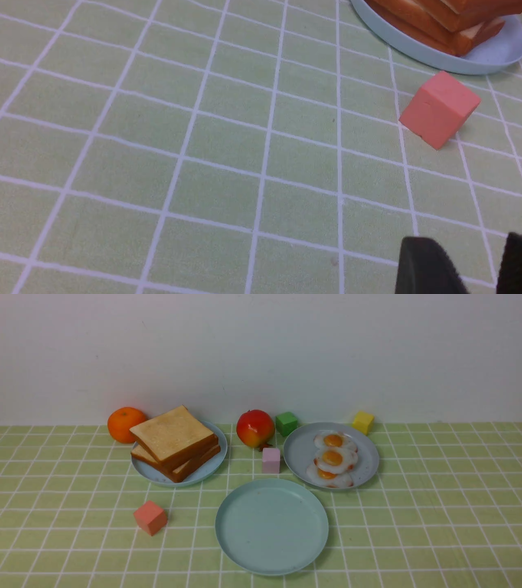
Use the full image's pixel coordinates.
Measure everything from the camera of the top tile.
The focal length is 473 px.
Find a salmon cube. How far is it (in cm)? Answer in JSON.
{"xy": [440, 108], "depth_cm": 33.4}
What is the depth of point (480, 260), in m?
0.293
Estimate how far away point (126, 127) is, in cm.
27.7
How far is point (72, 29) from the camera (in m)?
0.322
